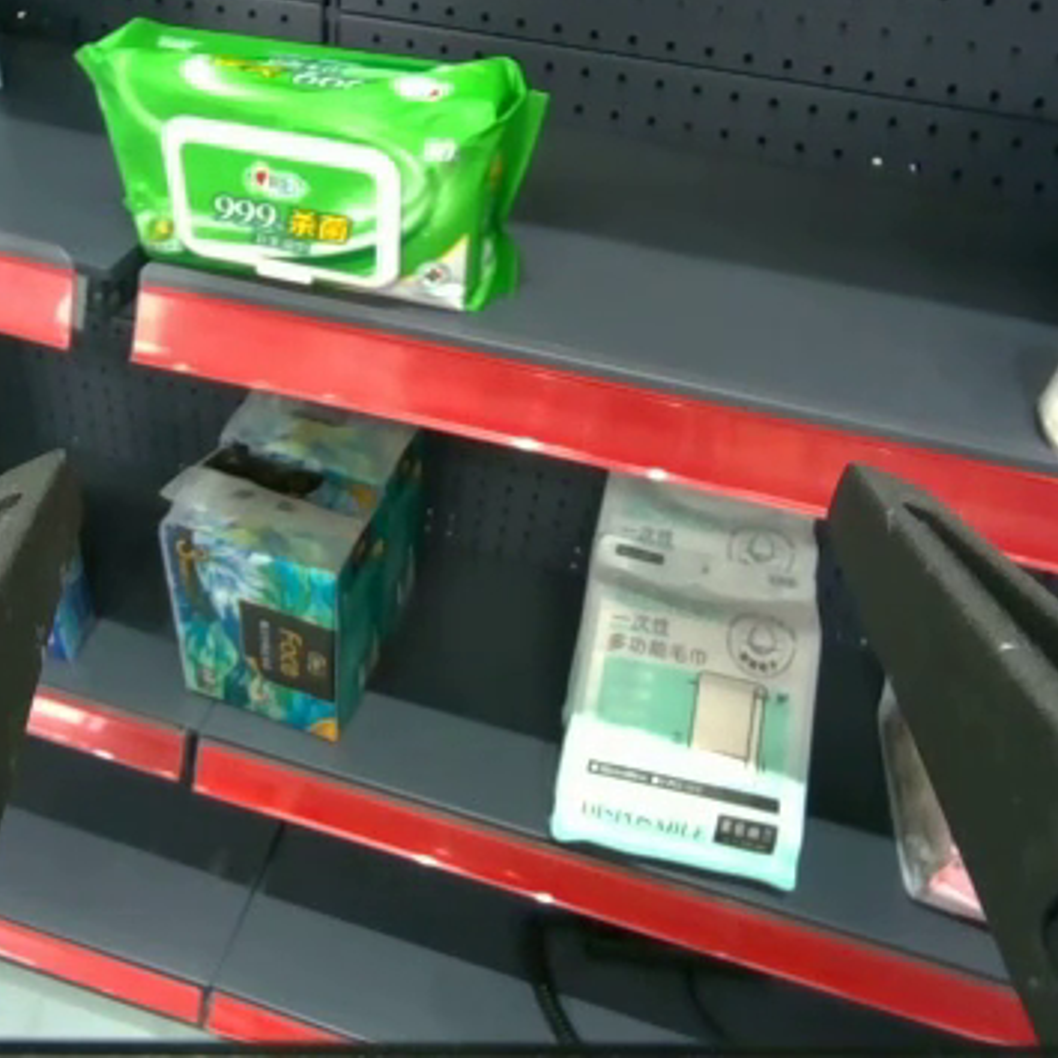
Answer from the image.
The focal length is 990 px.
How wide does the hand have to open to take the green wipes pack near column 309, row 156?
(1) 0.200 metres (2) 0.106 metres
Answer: 2
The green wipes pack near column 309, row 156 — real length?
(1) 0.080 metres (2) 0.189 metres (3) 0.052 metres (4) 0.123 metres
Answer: 2
